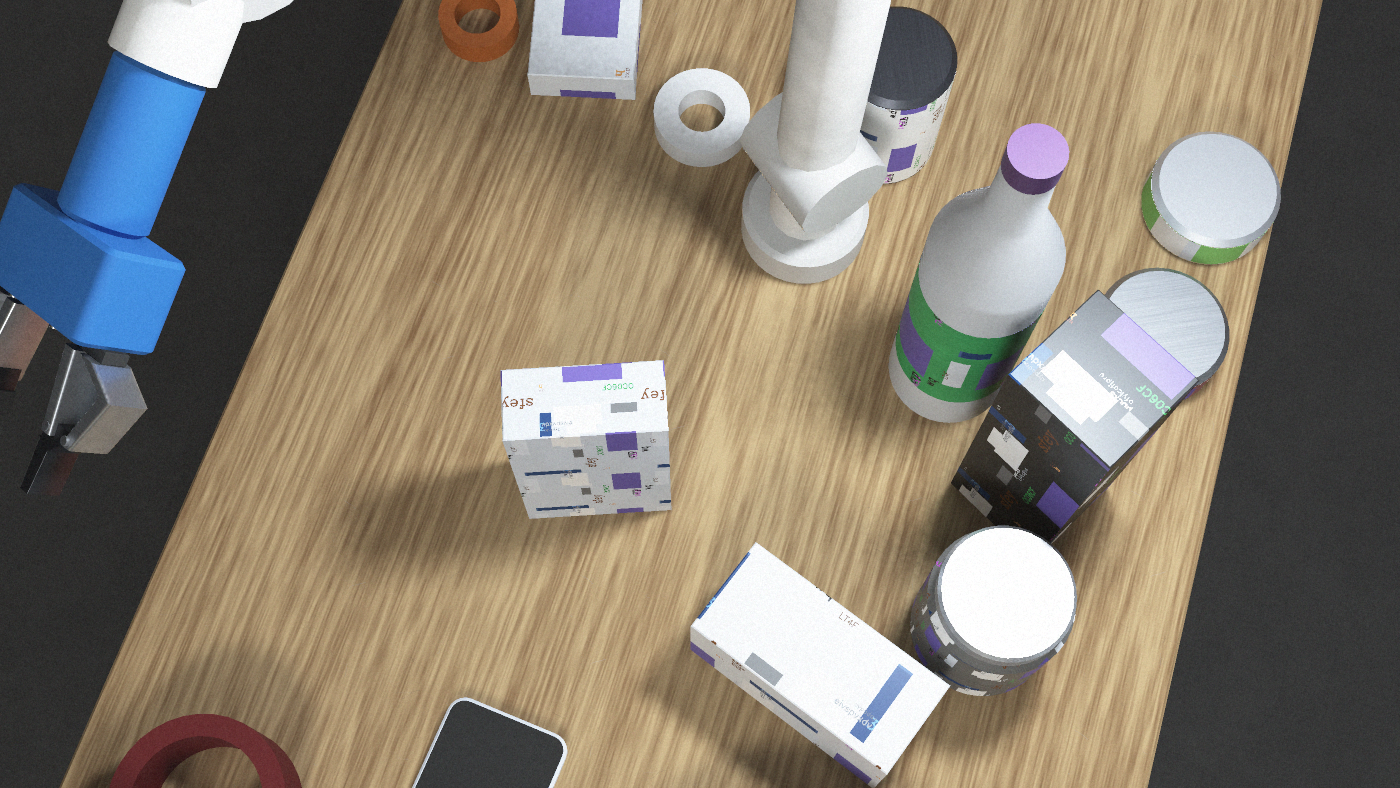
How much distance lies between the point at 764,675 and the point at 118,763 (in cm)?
39.4

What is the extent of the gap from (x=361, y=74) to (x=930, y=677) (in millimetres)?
1245

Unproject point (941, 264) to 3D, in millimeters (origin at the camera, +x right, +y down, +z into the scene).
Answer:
(130, -70, 897)

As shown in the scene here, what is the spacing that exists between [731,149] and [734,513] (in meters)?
0.251

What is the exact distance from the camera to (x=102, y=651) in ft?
5.619

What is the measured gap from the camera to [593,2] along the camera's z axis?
1.142m

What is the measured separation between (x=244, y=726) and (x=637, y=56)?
0.515 meters

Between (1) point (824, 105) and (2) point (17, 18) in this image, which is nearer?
(1) point (824, 105)

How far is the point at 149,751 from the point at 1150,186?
71.7cm

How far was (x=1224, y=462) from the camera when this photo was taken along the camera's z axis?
5.867ft

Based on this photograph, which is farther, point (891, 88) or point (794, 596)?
point (891, 88)

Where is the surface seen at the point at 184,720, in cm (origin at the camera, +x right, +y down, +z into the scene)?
(-29.7, 18.8, 95.9)

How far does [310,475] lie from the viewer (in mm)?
1058

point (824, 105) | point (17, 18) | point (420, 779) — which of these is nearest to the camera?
point (824, 105)

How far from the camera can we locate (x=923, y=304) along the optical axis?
945 millimetres

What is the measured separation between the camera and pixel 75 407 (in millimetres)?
736

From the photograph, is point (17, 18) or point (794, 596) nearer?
point (794, 596)

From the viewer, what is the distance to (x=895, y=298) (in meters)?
1.101

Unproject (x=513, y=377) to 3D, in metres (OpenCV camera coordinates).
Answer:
(-0.102, -0.009, 0.908)

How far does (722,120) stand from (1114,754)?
489 millimetres

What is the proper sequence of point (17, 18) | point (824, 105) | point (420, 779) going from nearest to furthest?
point (824, 105)
point (420, 779)
point (17, 18)

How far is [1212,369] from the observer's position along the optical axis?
1050mm

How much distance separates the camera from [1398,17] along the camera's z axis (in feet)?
6.472
